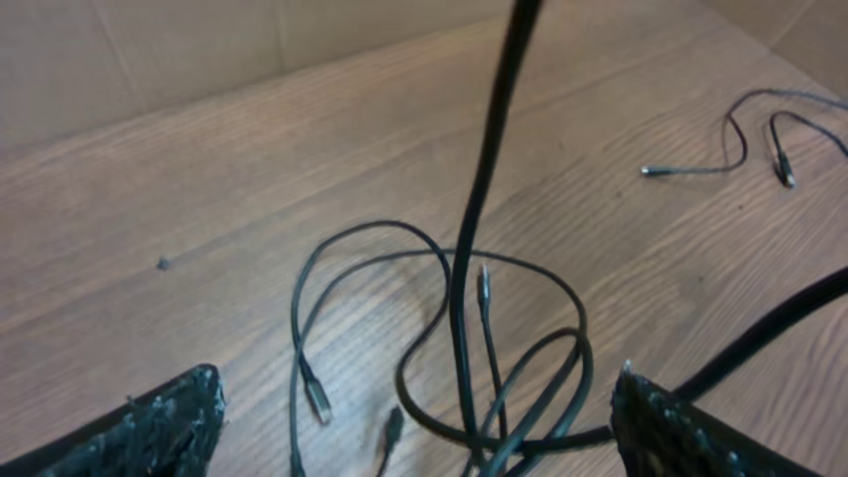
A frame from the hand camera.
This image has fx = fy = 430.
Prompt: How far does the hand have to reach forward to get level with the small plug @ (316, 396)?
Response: About 6 in along the axis.

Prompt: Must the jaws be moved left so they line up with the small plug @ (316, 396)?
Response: yes

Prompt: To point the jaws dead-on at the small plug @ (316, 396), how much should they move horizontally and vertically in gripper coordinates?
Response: It's 3 in to the left and 6 in down.

